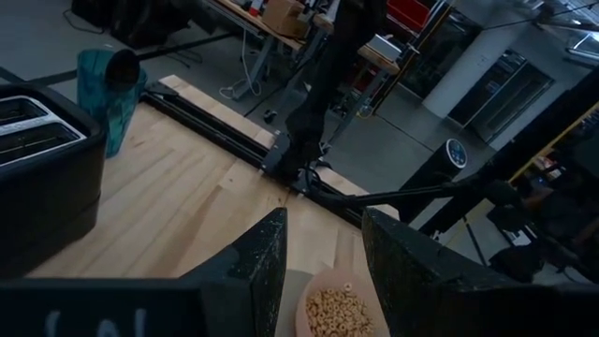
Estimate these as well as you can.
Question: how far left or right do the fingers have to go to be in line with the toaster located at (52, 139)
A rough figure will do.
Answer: 26 cm to the left

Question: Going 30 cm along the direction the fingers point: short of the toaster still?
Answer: no

